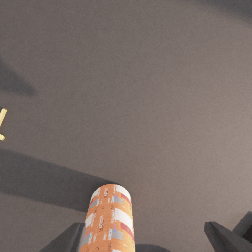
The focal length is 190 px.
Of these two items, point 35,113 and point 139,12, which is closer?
point 139,12

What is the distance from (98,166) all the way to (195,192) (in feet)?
0.458

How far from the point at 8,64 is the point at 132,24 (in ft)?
0.478

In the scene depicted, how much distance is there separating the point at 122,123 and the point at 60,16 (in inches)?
5.38

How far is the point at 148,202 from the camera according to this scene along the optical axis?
260mm

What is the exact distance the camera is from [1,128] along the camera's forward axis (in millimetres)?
236

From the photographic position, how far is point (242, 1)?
21.2cm

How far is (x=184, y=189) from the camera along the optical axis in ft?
0.845

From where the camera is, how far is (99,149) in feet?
0.798

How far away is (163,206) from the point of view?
26.2 cm

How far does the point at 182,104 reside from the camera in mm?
234

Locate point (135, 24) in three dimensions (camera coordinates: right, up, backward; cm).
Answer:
(1.1, 11.5, -21.5)

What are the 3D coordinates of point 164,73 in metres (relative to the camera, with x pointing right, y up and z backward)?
(0.047, 0.063, -0.226)

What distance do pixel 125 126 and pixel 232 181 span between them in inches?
6.63

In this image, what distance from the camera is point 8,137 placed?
0.780 ft

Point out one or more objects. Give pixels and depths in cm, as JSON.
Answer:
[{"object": "can", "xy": [109, 221], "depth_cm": 17.9}]
